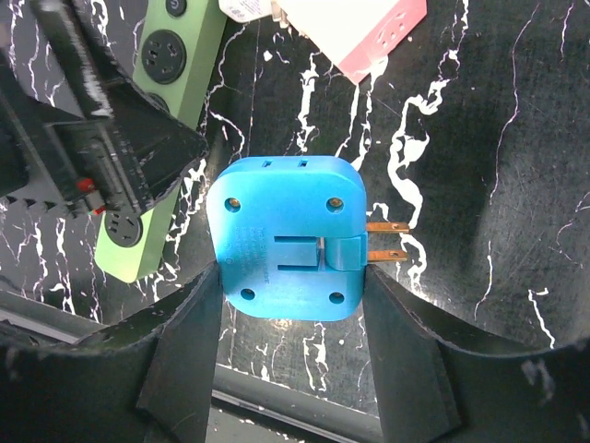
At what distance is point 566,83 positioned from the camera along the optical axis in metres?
0.201

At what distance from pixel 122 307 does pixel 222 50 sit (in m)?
0.255

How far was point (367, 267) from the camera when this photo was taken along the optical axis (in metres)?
0.139

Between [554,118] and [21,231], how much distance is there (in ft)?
1.605

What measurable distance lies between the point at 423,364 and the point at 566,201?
7.57 inches

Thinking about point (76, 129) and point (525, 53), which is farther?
point (525, 53)

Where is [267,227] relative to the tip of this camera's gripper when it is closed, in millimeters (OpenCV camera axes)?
(-9, -19, -21)

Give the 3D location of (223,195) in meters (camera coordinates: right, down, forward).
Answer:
(-0.026, -0.010, 0.125)

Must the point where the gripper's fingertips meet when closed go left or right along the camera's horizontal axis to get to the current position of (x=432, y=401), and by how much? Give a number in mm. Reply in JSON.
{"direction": "right", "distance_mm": 28}

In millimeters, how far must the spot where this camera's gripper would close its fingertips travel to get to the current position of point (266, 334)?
165

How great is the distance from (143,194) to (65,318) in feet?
0.947

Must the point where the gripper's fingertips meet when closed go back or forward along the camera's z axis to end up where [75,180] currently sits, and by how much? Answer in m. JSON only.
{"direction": "forward", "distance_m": 0.030}

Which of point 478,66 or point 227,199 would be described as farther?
point 478,66

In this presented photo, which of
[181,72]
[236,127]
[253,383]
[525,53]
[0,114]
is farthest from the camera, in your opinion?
[253,383]

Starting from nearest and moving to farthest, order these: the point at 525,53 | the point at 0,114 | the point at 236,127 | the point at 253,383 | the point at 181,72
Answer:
the point at 0,114 < the point at 525,53 < the point at 181,72 < the point at 236,127 < the point at 253,383

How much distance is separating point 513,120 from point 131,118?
0.716ft

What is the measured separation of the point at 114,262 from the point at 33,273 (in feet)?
0.533

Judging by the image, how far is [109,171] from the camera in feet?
0.578

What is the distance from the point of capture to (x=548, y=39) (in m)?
0.201

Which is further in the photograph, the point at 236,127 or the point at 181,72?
the point at 236,127

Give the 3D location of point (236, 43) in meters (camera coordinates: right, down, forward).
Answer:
(-0.047, -0.136, 0.268)

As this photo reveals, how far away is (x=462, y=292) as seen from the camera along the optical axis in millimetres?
238

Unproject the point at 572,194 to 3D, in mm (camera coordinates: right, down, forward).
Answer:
(160, -18, 208)

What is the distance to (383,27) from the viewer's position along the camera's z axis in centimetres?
18.9

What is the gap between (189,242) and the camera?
12.22 inches

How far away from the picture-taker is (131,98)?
0.187 m

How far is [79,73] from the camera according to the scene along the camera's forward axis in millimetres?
156
